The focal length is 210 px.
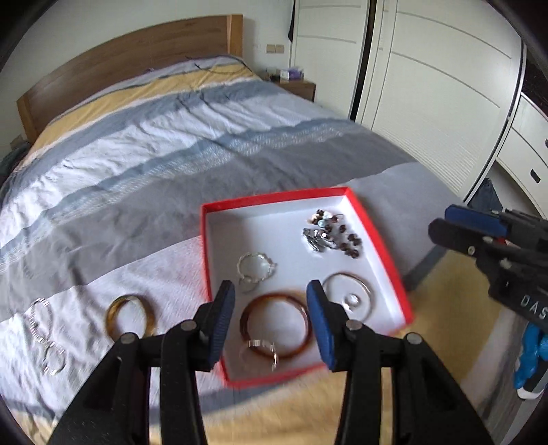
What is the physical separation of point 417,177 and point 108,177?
0.690 meters

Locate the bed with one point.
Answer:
(171,154)

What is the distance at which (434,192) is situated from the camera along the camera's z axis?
0.360m

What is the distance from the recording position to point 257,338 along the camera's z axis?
0.193 meters

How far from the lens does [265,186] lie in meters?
0.323

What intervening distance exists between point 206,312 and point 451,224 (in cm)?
15.8

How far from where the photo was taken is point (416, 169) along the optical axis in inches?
16.03

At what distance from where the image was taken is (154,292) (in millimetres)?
214

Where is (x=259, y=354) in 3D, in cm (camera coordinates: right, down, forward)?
(-1.2, 12.1, 18.0)

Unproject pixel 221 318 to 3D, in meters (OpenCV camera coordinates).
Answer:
(-0.022, 0.039, 0.086)

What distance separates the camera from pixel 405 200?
327 millimetres

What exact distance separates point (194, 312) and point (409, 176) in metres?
0.473

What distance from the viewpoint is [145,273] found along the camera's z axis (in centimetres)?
22.7

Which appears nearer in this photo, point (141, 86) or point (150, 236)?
point (150, 236)

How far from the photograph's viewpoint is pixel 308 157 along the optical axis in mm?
388

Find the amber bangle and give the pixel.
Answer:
(130, 317)

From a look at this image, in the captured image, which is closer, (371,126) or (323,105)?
(371,126)

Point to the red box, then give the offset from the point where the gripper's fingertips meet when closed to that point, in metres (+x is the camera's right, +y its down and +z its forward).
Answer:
[377,236], offset (0.132, -0.027, 0.107)

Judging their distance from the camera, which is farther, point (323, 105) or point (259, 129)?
point (323, 105)

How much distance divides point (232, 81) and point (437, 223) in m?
1.148
